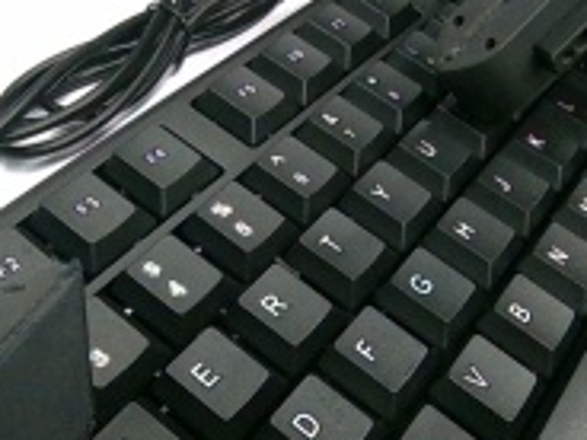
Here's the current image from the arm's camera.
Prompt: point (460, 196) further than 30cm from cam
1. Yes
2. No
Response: 2

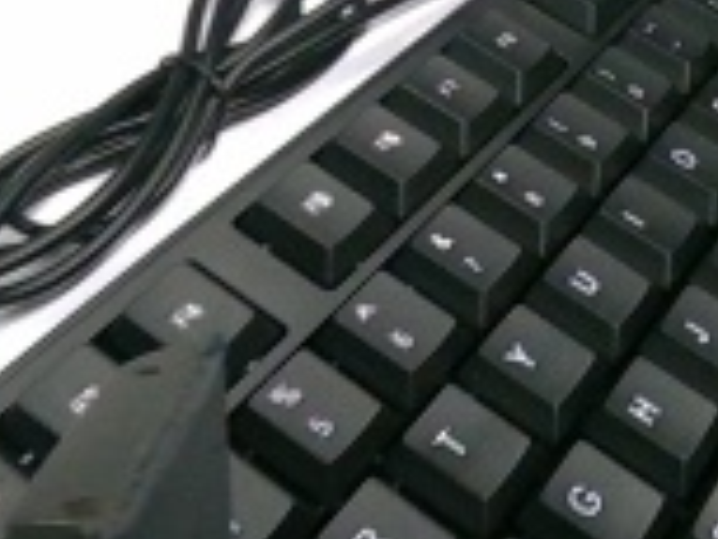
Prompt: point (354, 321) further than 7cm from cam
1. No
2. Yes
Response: 2

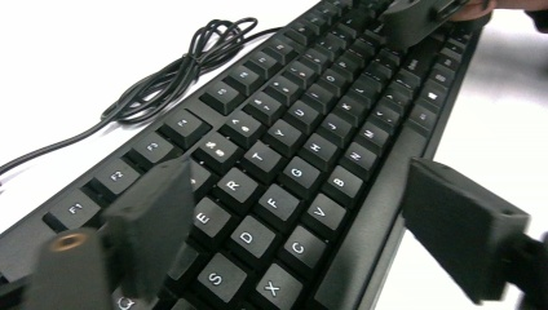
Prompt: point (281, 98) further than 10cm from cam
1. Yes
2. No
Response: 1

